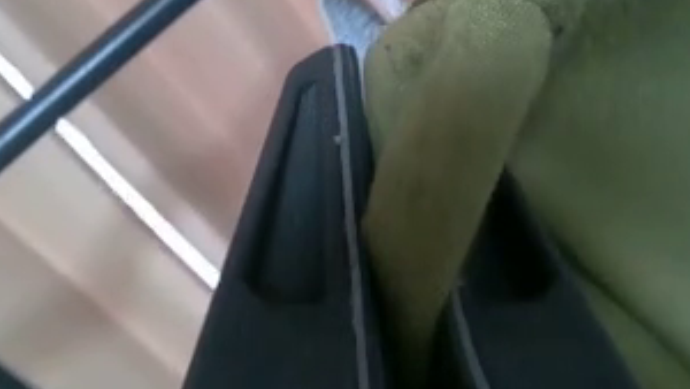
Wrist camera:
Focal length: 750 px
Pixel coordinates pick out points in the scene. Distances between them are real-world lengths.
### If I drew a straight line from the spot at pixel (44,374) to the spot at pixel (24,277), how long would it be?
12.5 cm

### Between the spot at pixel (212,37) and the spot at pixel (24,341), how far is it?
37.8 cm

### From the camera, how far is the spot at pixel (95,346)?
84.3 cm

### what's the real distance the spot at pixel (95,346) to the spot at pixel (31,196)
20.1 cm

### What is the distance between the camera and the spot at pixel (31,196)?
73.5 cm

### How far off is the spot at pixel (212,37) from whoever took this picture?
76.1 cm

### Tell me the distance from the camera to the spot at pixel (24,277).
76.7 cm

